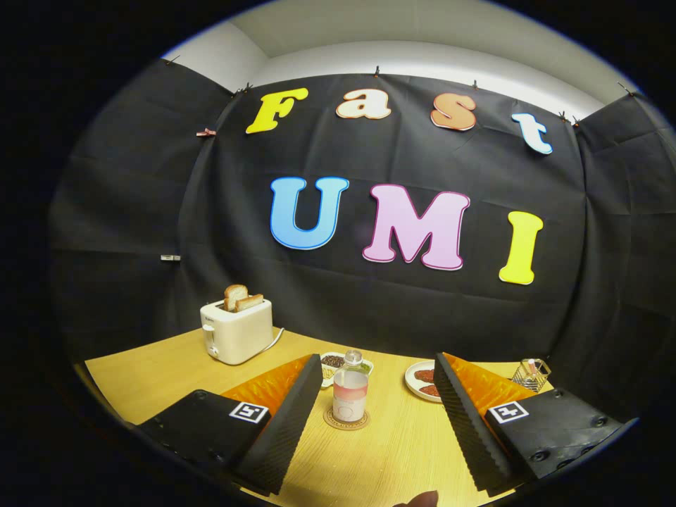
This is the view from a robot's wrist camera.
> Has the bottle at column 350, row 394 got more than 500 millimetres of space between it and the camera? Write 1 for yes and 0 for no.
0
> How far away does the coaster at column 346, row 422 sit from the point where this was shot (millimetres)? Roughly is fine. Say it as you would aloud.
three hundred two millimetres
> So how far away from us is the toaster at column 236, row 330 in this picture (millimetres)? Roughly is fine. Say it as you would aloud.
five hundred five millimetres
> What distance is pixel column 494, row 387 from the camera at (millimetres)? Roughly is fine. Say it as you would aloud.
seventy-four millimetres
> How far is pixel column 284, row 265 from where the picture was taken (millimetres)? Roughly is fine. Say it as you would aloud.
eight hundred forty-nine millimetres
